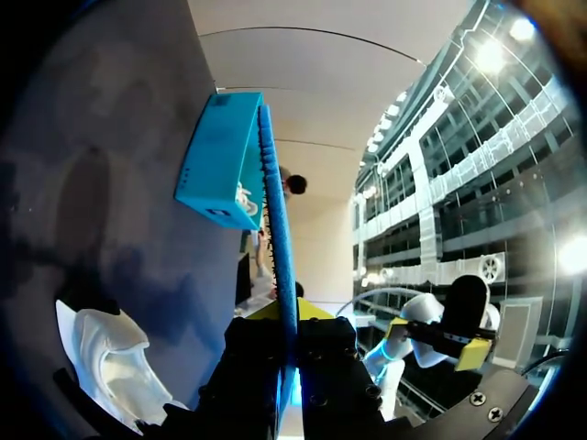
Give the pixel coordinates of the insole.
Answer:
(276, 211)

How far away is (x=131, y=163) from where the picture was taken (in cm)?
20.6

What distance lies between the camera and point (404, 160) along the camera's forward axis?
6.21m

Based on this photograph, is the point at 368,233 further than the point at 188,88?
Yes

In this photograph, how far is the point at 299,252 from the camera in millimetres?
2398

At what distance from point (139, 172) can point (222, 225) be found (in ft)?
1.39

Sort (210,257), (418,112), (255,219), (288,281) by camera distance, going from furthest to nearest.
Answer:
(418,112) > (255,219) > (210,257) > (288,281)

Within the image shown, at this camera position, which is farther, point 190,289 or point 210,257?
point 210,257

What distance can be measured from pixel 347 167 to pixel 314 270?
1.43 meters

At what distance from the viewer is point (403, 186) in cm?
629.0

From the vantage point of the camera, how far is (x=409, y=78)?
3.509ft

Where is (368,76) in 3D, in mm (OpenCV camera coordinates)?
(663, -1286, 1222)

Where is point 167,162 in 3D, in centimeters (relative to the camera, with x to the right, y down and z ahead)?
(-23.9, -11.9, 30.4)

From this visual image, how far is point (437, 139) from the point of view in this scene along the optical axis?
474.3 centimetres

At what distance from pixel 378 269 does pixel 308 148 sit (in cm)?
635.4

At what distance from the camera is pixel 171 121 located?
278mm

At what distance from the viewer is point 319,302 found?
7.274 ft

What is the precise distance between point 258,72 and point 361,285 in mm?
8183
